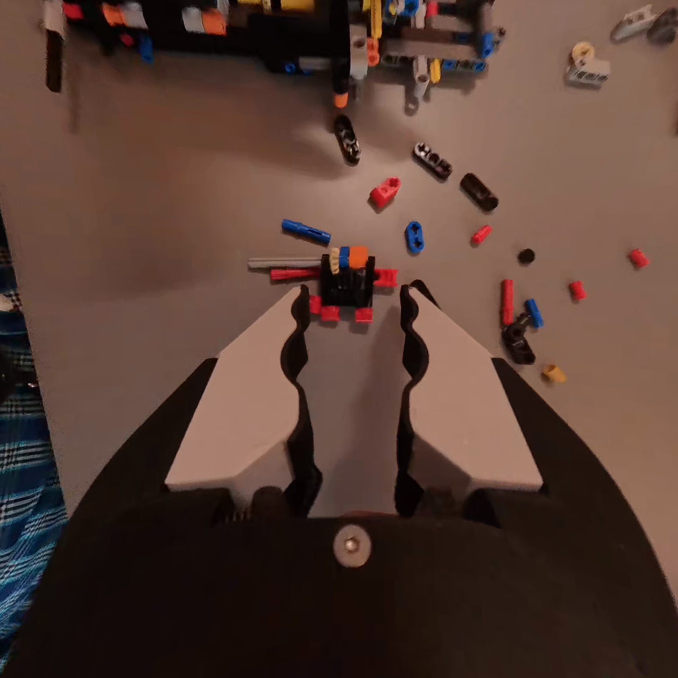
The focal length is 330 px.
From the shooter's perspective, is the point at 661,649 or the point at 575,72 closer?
the point at 661,649

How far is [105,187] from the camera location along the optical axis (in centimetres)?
15.3

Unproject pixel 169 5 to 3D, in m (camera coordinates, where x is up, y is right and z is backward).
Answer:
(0.141, -0.071, -0.133)

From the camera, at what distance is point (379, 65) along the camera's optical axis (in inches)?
6.37

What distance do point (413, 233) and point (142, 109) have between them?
0.467 feet

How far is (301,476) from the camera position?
0.159 metres

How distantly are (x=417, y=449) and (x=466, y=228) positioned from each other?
13.6 cm

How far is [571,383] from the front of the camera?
6.71 inches

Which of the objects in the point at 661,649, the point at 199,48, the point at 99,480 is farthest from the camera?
the point at 199,48

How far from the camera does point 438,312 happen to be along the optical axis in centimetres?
11.1

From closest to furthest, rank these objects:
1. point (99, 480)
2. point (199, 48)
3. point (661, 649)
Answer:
point (661, 649) < point (99, 480) < point (199, 48)

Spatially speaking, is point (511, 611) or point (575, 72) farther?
point (575, 72)

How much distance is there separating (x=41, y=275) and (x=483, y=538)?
0.636 feet

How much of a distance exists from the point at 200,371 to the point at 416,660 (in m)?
0.074

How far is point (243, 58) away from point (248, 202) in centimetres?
7.3

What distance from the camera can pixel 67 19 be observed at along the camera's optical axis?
0.142 m

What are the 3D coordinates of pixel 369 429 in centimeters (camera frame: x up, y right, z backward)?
(-4.4, 1.6, -16.3)

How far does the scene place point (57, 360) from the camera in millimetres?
153

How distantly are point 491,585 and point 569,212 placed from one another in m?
0.194

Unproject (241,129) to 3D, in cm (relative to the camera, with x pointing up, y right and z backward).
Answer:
(10.4, -4.7, -15.7)

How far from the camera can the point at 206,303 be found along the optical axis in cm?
15.7

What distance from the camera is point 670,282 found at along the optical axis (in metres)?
0.174
